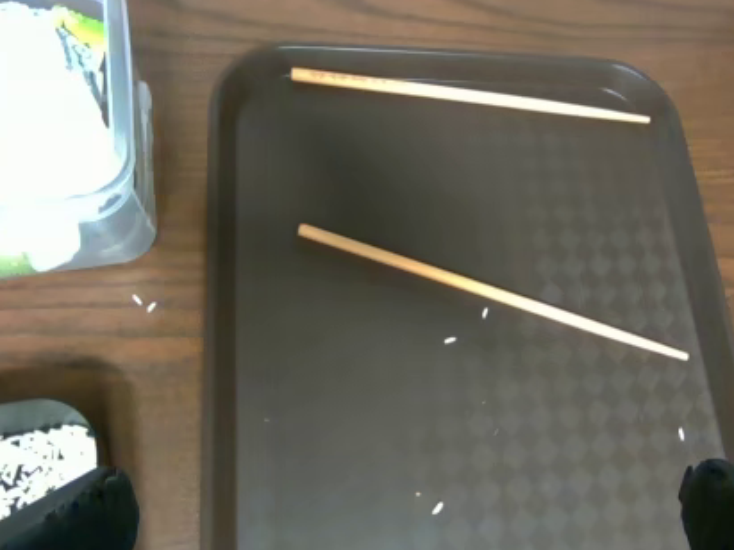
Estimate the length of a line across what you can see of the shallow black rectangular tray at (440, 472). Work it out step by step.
True size: about 31.2 cm
Opposite edges: (208, 327), (729, 327)
Apparent size = 729 - 208 = 521 px
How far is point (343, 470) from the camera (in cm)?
29.6
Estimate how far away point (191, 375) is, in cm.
29.9
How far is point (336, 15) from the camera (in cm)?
38.3
